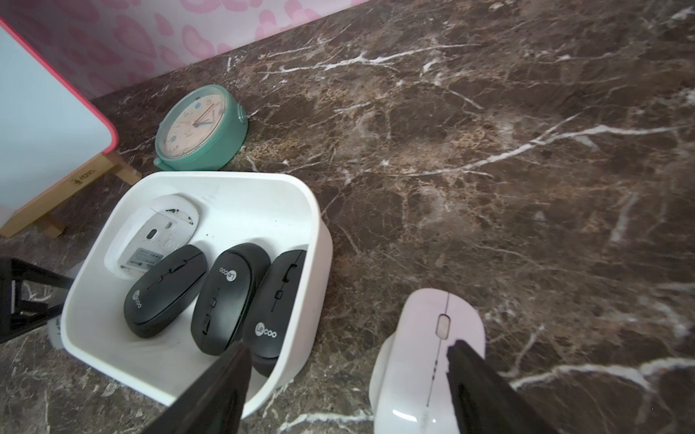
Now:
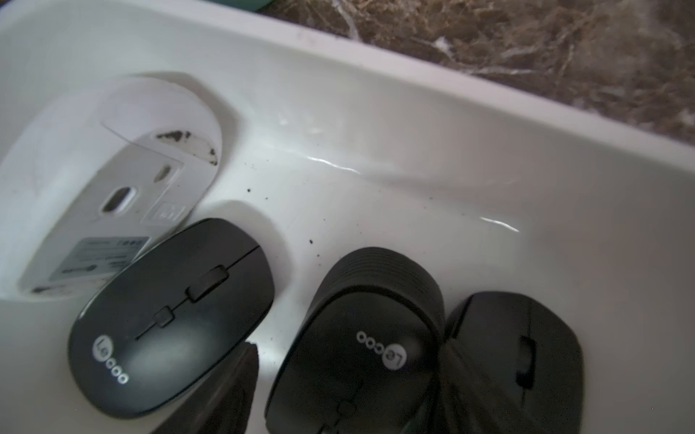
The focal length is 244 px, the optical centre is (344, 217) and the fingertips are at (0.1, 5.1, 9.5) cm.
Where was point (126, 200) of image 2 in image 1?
[155, 235]
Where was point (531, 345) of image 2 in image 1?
[294, 266]
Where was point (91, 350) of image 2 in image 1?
[132, 296]
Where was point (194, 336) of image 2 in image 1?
[169, 286]
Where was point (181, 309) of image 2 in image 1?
[166, 276]
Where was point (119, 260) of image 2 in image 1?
[150, 264]
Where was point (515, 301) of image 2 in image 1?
[295, 252]
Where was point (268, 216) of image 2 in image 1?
[212, 243]
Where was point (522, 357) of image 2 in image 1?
[289, 271]
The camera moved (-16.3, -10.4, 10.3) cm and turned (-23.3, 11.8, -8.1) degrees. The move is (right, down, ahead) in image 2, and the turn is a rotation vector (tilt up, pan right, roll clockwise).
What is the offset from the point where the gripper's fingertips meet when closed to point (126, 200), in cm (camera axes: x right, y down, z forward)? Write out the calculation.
In image 1: (155, 235)
Lens distortion: small
Without the rotation = (155, 235) rotated by (23.3, -11.8, 8.1) degrees = (40, 83)
Parallax in y = 83 - 200 = -117 px
Pixels from centre = 83 - 217 = -134 px
Depth = (focal length * move down - pixels from centre * move ahead) / parallax = (244 * (-10.4) - (-134) * 10.3) / (-117) = (-2537.6 - (-1380.2)) / (-117) = -1157.4 / (-117) = 9.9 cm
Right of the camera = (x - centre x) * depth / focal length = (126 - 344) * 9.9 / 244 = -8.8 cm
Down from the camera = (y - centre y) * depth / focal length = (200 - 217) * 9.9 / 244 = -0.7 cm
From the fingertips = (right, down, depth) - fingertips = (-8.8, -0.7, 9.9) - (0.1, 5.1, 9.5) = (-8.9, -5.8, 0.4) cm
Would the fingertips close on that exact spot? no
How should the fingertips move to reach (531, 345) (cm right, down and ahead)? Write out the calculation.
In image 1: (294, 266)
Lens distortion: small
Without the rotation = (294, 266) rotated by (23.3, -11.8, 8.1) degrees = (238, 153)
Parallax in x = 238 - 531 = -293 px
Pixels from centre = 238 - 344 = -106 px
Depth = (focal length * move right - pixels from centre * move ahead) / parallax = (244 * (-16.3) - (-106) * 10.3) / (-293) = (-3977.2 - (-1091.8)) / (-293) = -2885.4 / (-293) = 9.8 cm
Right of the camera ≈ 7.6 cm
Down from the camera ≈ 4.8 cm
From the fingertips = (right, down, depth) - fingertips = (7.6, 4.8, 9.8) - (0.1, 5.1, 9.5) = (7.5, -0.3, 0.3) cm
Would the fingertips close on that exact spot? no
